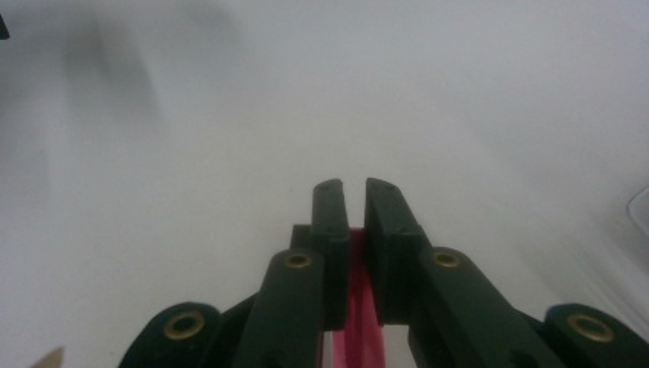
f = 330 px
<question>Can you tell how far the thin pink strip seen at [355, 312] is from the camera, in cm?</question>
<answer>Approx. 8.7 centimetres</answer>
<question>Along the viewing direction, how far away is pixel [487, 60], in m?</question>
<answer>Approx. 0.227 metres</answer>
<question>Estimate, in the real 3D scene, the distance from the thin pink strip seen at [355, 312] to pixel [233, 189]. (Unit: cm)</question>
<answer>Approx. 10.0 centimetres</answer>
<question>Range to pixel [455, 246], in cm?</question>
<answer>Approx. 14.8 centimetres</answer>
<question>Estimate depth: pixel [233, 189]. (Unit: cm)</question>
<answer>Approx. 16.6 centimetres</answer>
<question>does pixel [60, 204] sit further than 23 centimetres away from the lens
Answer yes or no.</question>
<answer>No</answer>
